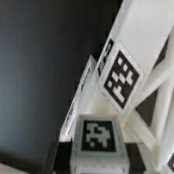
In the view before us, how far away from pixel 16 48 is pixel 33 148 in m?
0.101

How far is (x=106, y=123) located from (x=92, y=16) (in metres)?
0.125

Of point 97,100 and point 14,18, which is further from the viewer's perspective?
point 14,18

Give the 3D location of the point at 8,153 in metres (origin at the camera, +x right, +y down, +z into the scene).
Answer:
(-0.144, 0.069, 0.221)

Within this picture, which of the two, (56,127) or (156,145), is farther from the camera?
(56,127)

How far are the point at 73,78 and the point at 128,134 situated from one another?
10.9 cm

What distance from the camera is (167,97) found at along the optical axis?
10.4 centimetres

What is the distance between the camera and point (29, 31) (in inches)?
7.28

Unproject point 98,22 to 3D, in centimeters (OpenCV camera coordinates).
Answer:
(1.6, -5.3, 18.3)

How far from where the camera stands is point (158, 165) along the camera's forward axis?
110 millimetres

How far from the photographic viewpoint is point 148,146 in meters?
0.115

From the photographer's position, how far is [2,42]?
0.187 metres

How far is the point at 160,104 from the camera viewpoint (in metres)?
0.109

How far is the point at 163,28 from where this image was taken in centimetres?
8.7

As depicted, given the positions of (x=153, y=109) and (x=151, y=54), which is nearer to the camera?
(x=151, y=54)

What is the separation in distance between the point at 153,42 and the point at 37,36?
0.522 feet

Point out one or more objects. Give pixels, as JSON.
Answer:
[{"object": "small white tagged block", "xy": [97, 140]}]

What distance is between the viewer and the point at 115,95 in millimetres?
96
